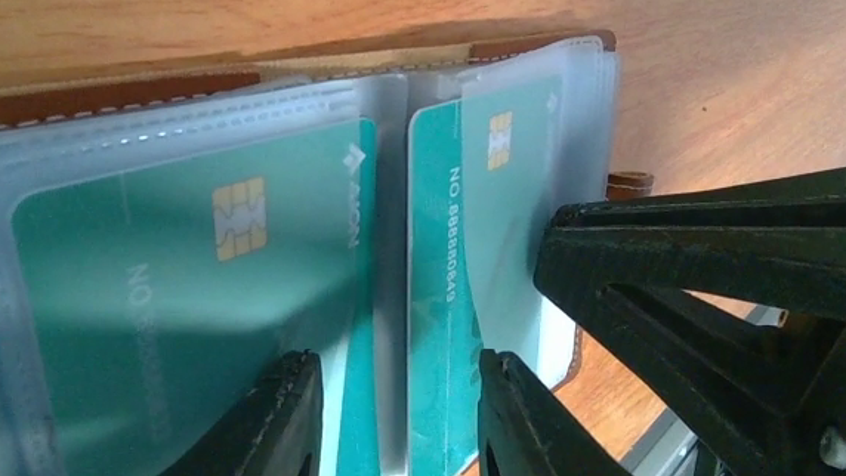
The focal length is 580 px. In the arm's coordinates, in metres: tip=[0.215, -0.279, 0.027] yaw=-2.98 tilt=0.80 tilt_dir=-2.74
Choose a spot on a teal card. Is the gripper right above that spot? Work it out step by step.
Teal card: pixel (179, 272)
Where the gripper would land: (359, 358)
Error right in the image ≈ -0.030 m
Error up in the image ≈ 0.026 m
Image right, in the arm's axes = (cos(yaw), sin(yaw)) = (cos(-2.98), sin(-2.98)) = (-0.987, -0.161)
Image up, in the arm's axes = (-sin(yaw), cos(yaw)) = (0.161, -0.987)
Move = error right * image right + error up * image up = -0.030 * (-0.987, -0.161) + 0.026 * (0.161, -0.987) = (0.034, -0.021) m
Goal = tip + move = (0.215, -0.279) + (0.034, -0.021) = (0.249, -0.300) m
Length of the move = sqrt(0.034^2 + (-0.021)^2) = 0.040 m
Lined up (within 0.02 m)? 0.040 >= 0.02, so no
